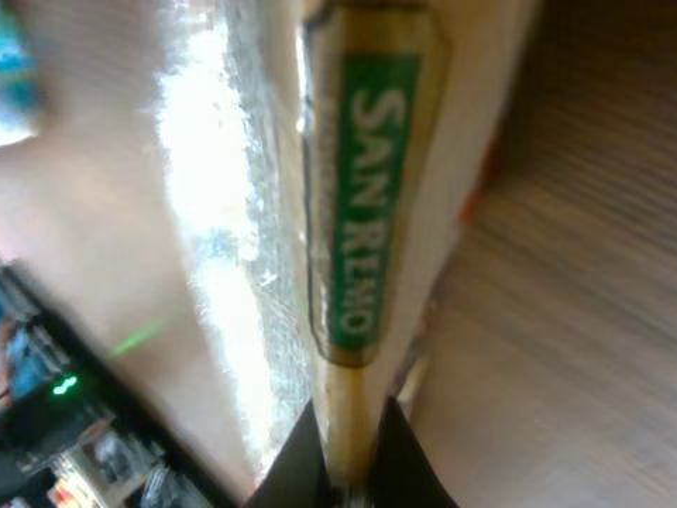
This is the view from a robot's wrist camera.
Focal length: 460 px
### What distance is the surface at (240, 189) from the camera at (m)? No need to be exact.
approx. 0.16 meters

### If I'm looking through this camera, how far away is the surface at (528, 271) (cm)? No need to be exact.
approx. 10 centimeters

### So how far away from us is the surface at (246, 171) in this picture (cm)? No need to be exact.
approx. 16 centimeters

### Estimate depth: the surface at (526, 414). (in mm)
approx. 122 millimeters

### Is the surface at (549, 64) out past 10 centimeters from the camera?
no

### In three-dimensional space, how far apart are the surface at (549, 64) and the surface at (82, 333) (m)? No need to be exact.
approx. 0.50 meters

